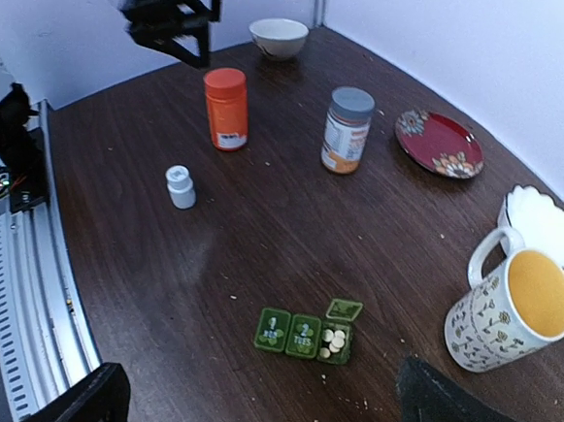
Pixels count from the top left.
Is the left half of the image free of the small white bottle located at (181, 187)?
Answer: no
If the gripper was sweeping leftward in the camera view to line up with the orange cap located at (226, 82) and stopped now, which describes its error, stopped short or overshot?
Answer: stopped short
